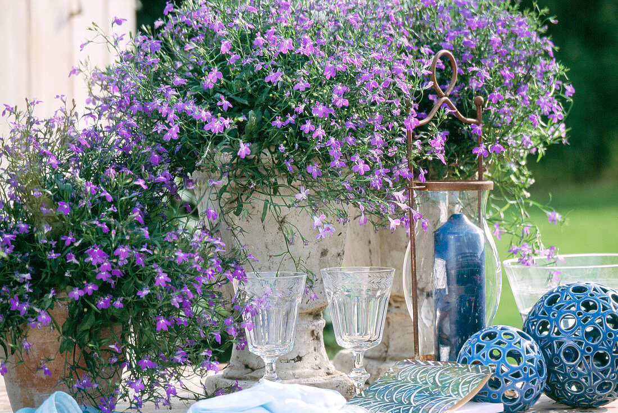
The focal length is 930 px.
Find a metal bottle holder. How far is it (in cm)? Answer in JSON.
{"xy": [450, 250], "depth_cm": 114.9}
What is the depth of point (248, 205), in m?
1.20
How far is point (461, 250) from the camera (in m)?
1.15
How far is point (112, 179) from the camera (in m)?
1.05
